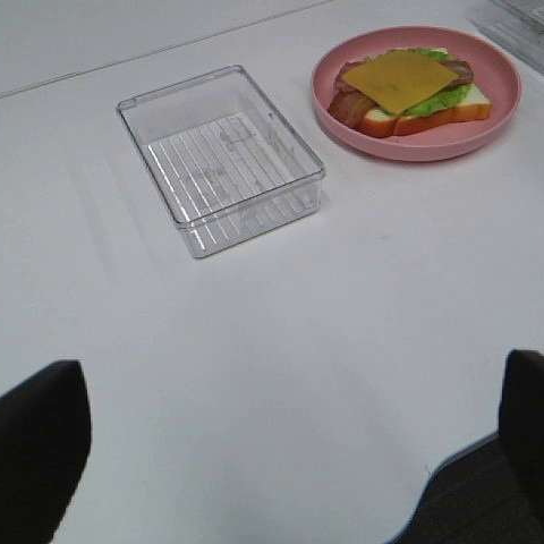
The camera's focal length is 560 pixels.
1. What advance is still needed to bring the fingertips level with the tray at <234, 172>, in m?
0.429 m
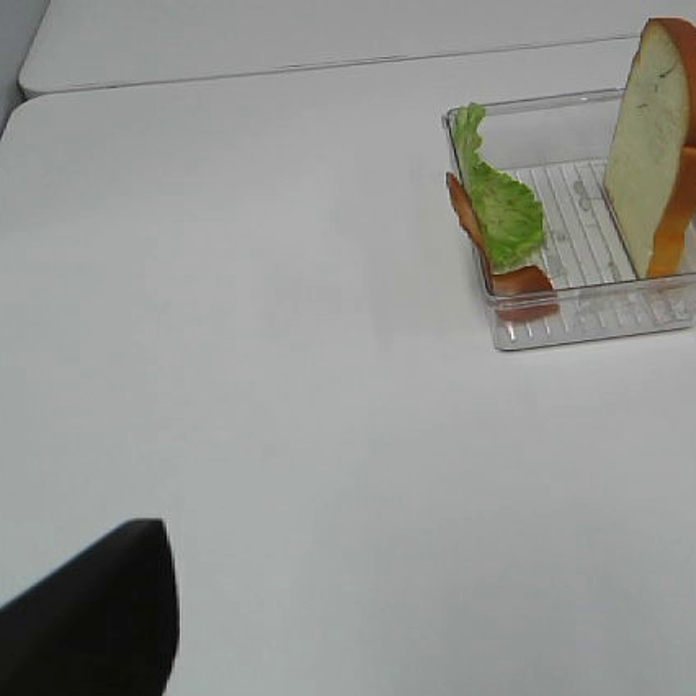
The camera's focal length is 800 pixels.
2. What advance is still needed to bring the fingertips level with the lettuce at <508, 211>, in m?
0.434 m
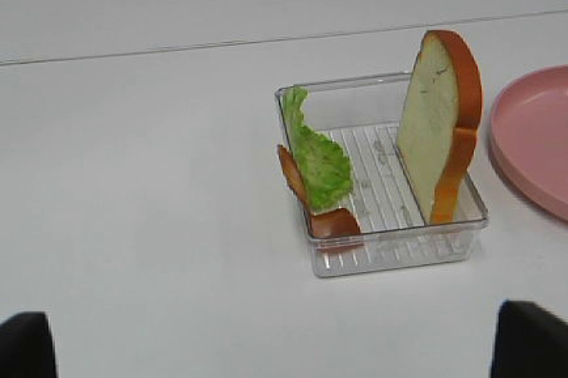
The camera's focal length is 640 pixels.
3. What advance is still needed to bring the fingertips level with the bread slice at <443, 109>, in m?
0.360 m
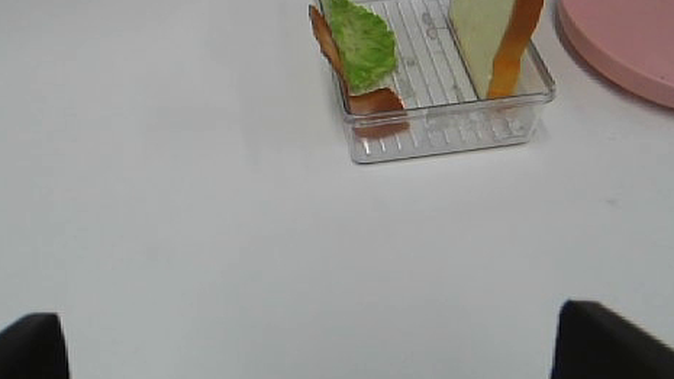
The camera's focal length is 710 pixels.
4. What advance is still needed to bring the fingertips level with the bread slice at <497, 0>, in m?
0.363 m
